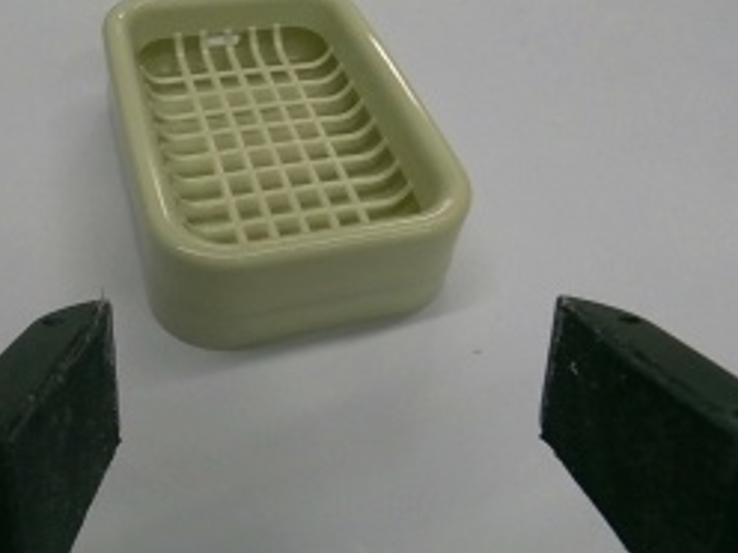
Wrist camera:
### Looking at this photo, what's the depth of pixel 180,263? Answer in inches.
Close to 5.6in.

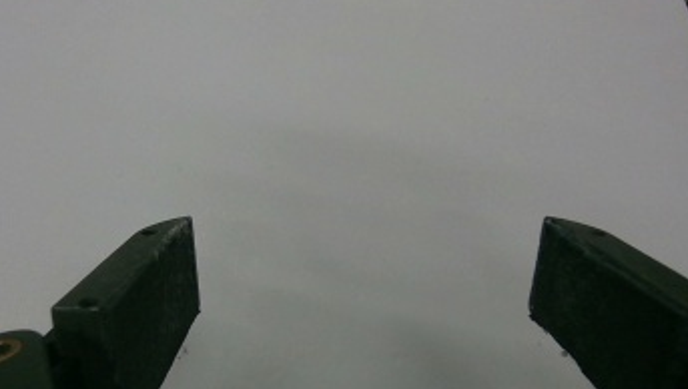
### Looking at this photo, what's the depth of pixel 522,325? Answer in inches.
Close to 5.0in.

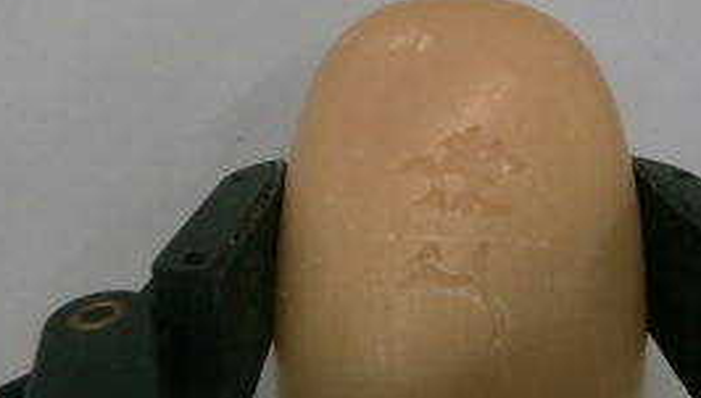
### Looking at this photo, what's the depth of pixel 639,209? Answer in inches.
Close to 3.2in.

